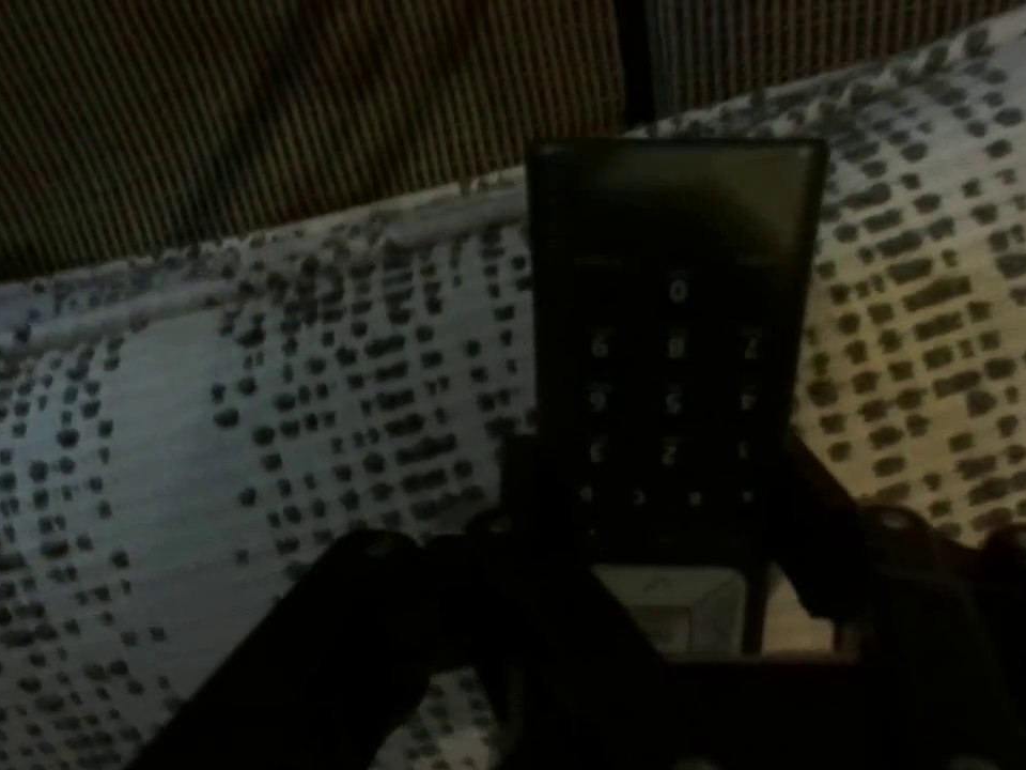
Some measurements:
**Question:** Quick one: is the black remote control under 8 centimetres wide? True or false?
**Answer:** true

**Question:** the depth at the speckled pillow in cm? Don't use digits.
**Answer:** twenty centimetres

**Question:** Say the depth of the black remote control. (Unit: cm) Don't use digits.
**Answer:** thirteen centimetres

**Question:** Sanity check: how long is the black remote control really in cm? Don't use digits.
**Answer:** eight centimetres

